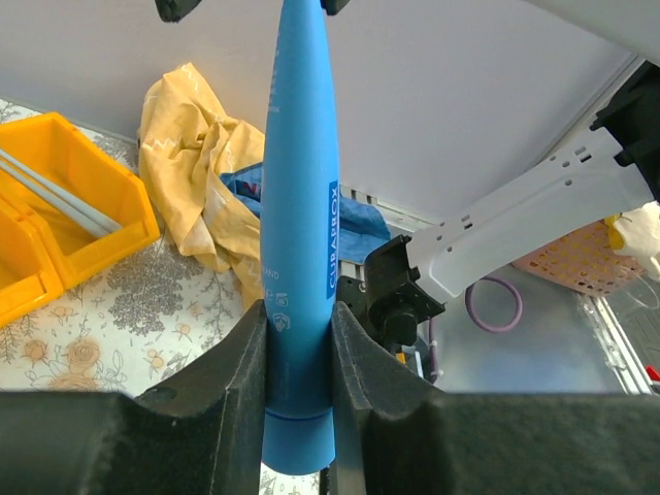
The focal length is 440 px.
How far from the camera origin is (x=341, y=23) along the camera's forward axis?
23.19 inches

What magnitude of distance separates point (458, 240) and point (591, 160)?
0.120 meters

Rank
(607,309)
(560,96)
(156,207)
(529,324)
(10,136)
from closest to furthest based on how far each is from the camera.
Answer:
(10,136), (156,207), (560,96), (529,324), (607,309)

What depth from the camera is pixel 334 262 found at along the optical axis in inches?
4.94

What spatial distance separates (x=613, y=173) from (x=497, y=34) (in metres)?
0.355

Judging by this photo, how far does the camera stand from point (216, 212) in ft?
1.709

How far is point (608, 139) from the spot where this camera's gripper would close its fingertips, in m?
0.317

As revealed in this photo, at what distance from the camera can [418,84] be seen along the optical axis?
2.129ft

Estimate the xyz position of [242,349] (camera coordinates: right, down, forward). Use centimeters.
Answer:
(-2.0, 2.3, 9.8)

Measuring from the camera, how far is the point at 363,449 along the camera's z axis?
6.5cm

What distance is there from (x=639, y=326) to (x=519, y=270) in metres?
2.433

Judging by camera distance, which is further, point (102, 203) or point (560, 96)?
point (560, 96)

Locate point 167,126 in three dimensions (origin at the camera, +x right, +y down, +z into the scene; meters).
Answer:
(-0.207, -0.154, 0.554)

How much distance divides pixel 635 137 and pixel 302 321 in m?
0.334

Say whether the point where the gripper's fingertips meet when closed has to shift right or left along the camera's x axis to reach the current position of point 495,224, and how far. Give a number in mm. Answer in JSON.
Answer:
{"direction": "right", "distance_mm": 151}

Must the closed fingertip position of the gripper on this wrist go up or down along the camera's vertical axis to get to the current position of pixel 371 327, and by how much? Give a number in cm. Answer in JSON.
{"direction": "down", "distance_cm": 6.4}

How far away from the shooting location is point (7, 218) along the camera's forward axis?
1.224 ft

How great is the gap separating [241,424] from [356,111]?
646mm

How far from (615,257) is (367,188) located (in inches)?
16.81

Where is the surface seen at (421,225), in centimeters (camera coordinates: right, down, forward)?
(15.9, -3.9, 78.9)

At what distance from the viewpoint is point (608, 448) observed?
3.2 centimetres

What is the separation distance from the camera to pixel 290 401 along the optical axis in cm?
12.3

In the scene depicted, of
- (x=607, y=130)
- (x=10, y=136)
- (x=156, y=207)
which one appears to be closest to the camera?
(x=607, y=130)

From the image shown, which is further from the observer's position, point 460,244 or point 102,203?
point 102,203

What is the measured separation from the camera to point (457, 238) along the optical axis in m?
0.408

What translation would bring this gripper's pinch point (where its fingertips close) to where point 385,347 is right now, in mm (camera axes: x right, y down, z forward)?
(66, 82, 311)

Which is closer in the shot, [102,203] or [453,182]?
[102,203]
